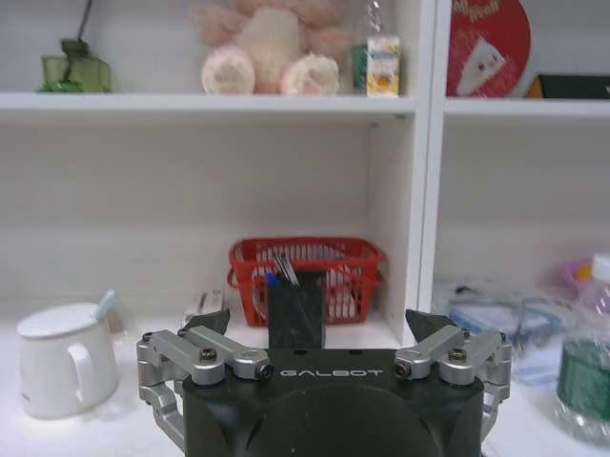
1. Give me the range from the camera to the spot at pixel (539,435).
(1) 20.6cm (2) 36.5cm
2
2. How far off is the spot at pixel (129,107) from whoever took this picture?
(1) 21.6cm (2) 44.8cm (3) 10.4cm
2
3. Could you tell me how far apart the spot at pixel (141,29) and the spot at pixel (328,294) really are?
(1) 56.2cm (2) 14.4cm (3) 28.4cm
1
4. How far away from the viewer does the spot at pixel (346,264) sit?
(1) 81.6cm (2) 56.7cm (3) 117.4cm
2
